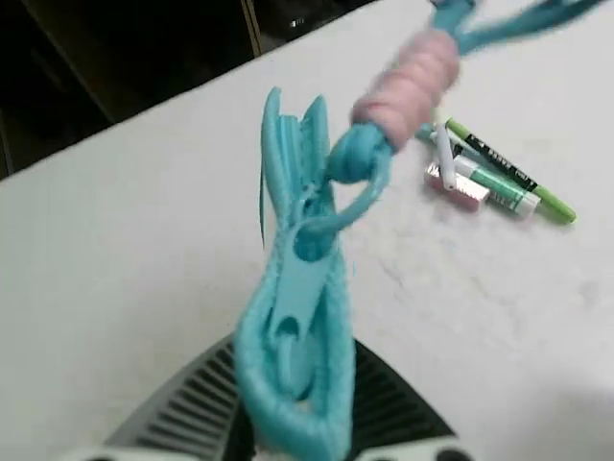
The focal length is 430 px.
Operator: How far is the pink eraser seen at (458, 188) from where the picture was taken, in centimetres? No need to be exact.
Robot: about 37 cm
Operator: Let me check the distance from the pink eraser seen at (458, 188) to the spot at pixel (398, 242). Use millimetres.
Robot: about 70 mm
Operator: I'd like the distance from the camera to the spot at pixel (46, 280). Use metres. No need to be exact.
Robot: about 0.42 m
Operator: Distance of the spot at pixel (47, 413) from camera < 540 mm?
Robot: yes
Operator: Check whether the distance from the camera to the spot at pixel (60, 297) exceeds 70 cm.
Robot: no
